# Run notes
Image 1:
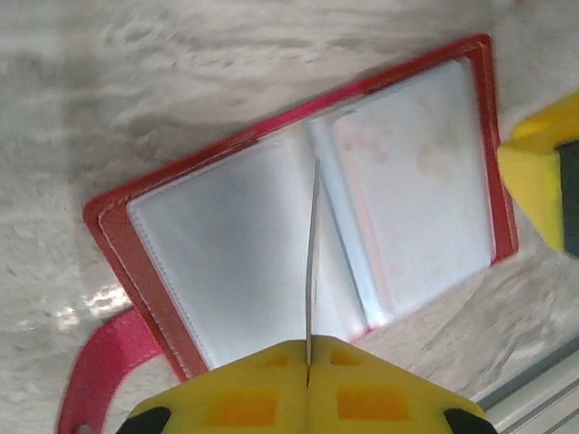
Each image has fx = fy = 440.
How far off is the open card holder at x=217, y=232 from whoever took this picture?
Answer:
145 mm
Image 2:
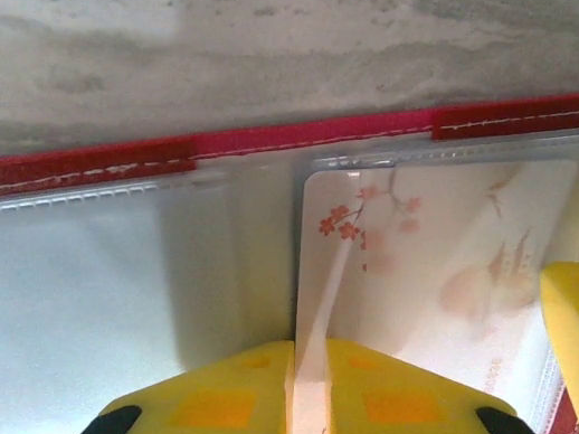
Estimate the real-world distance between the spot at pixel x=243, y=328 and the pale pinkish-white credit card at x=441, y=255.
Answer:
42 mm
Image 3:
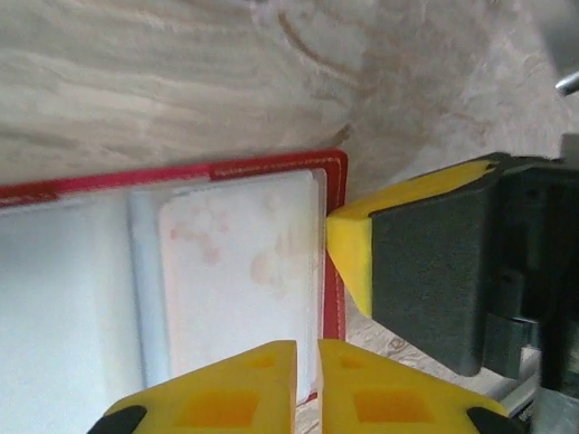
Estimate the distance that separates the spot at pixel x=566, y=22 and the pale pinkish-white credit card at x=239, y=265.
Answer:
113 mm
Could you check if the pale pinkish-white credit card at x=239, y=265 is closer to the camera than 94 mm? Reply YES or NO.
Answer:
NO
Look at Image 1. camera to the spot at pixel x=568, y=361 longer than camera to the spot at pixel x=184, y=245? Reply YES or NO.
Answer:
YES
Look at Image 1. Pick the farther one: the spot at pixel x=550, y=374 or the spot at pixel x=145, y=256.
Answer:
the spot at pixel x=550, y=374
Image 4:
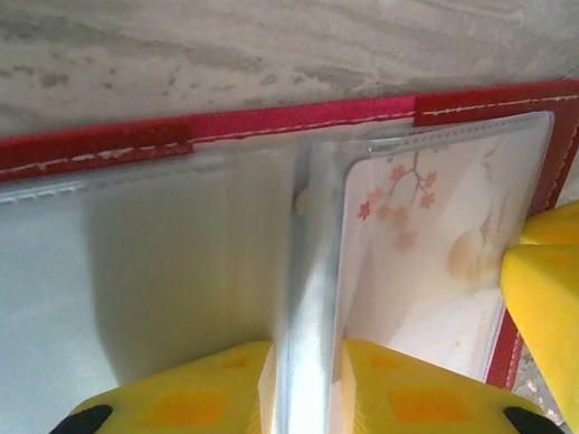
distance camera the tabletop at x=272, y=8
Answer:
64 mm
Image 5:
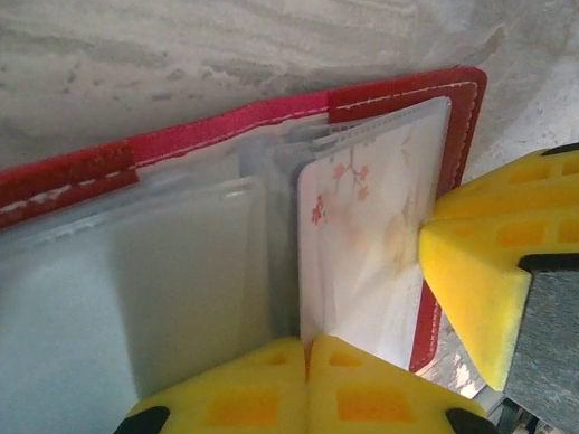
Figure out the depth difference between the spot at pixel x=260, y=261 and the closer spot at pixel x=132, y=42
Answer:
21 mm
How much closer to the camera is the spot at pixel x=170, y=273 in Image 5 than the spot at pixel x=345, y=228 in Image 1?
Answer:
90 mm
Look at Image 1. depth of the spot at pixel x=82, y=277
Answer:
140 mm
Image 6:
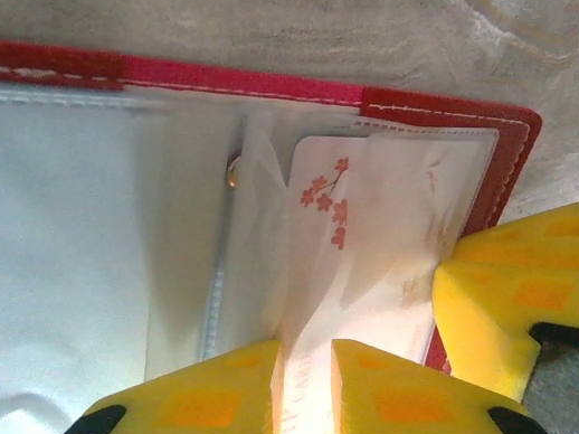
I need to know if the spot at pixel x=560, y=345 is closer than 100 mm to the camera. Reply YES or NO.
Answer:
YES
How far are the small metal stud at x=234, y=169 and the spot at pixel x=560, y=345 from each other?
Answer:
62 mm
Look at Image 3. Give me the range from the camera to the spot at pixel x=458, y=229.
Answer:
120 mm
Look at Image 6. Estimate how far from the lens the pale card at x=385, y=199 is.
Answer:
96 mm
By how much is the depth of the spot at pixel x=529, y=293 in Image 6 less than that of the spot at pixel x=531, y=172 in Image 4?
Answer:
22 mm
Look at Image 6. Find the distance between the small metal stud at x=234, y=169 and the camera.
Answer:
78 mm
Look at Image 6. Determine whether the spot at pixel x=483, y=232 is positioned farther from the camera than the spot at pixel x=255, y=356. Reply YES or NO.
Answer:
YES
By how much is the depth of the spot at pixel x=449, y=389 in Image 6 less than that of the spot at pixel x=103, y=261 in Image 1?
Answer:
73 mm
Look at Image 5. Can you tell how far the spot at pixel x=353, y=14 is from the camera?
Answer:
85 mm
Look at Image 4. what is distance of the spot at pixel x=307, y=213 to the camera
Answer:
82 mm
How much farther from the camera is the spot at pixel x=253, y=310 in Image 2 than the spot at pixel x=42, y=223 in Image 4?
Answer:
25 mm
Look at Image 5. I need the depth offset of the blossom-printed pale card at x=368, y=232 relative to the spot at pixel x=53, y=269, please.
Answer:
34 mm
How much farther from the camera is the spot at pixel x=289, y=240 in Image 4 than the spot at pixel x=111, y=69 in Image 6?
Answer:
20 mm
